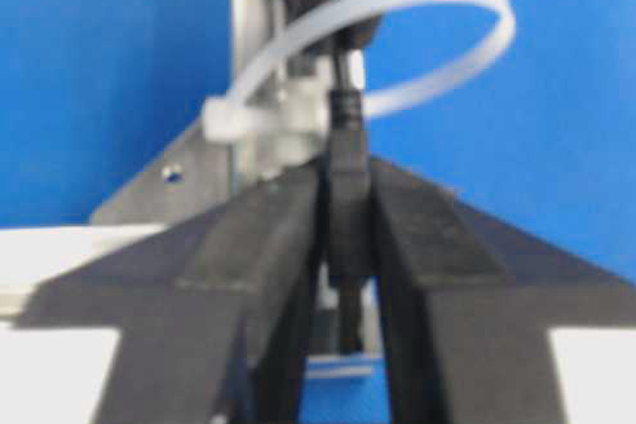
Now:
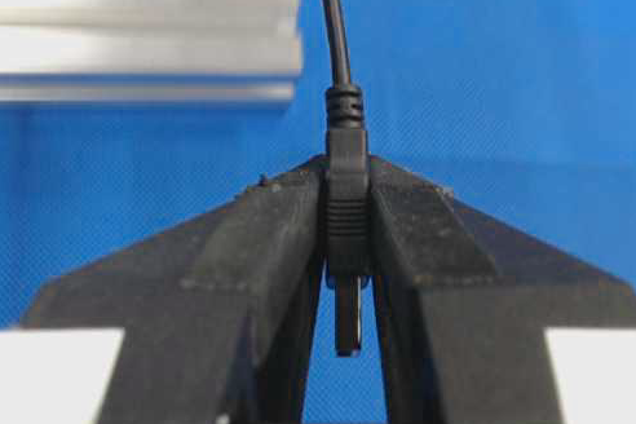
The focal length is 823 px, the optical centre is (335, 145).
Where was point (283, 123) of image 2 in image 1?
[364, 402]
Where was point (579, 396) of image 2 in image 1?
on the gripper
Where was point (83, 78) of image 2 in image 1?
hidden
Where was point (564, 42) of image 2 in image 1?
out of view
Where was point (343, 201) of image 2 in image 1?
moved
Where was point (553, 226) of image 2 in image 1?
out of view
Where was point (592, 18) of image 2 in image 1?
out of view
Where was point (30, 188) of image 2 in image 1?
out of view
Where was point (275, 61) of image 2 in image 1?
hidden
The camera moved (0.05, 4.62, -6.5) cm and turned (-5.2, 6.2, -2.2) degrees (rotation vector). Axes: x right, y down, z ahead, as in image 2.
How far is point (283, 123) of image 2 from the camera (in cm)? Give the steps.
Same point in image 1: (364, 402)
Lens distortion: small
Without the rotation = (364, 402) rotated by (5.2, -6.2, 2.2) degrees = (267, 322)
Parallax in y = 322 - 123 = 199 px
Pixels from centre = 322 - 145 = 177 px
Depth = (focal length * move down - pixels from centre * move ahead) / parallax = (823 * 4.62 - 177 * (-6.5)) / 199 = (3802.26 - (-1150.5)) / 199 = 4952.76 / 199 = 24.9 cm
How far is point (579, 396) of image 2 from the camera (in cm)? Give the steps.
Same point in image 1: it moves with the camera, so can't triangulate
Estimated depth ≈ 6.2 cm
